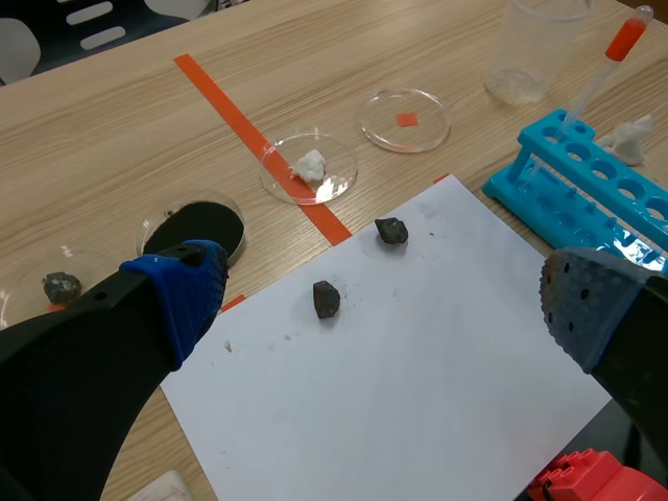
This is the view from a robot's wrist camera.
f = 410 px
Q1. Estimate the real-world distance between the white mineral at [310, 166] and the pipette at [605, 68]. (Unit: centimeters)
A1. Around 22.9 cm, point to point.

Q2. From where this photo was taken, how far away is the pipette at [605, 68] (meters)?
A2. Approximately 0.264 m.

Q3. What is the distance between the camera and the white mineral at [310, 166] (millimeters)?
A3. The white mineral at [310, 166] sits about 369 mm away.

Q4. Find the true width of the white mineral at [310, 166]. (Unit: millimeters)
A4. I'd estimate 27 mm.

